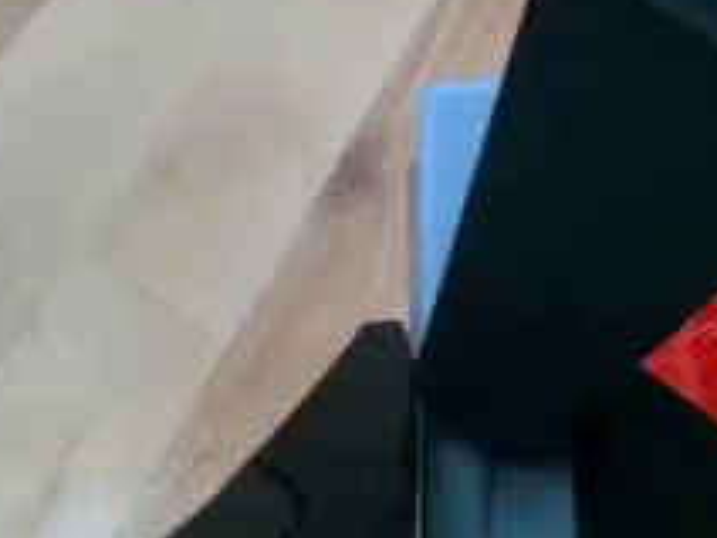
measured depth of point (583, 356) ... 3 inches
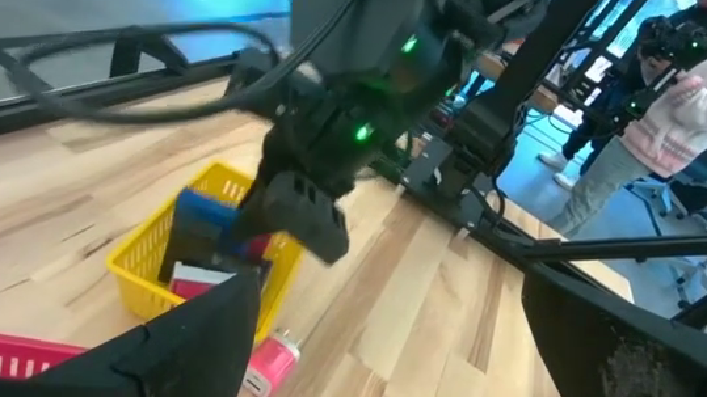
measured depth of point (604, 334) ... 3 inches
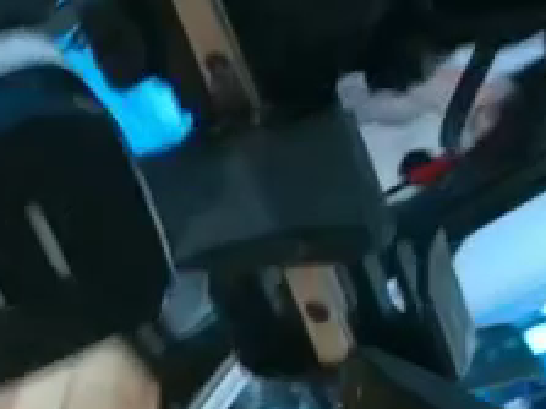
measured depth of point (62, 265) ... 3 inches
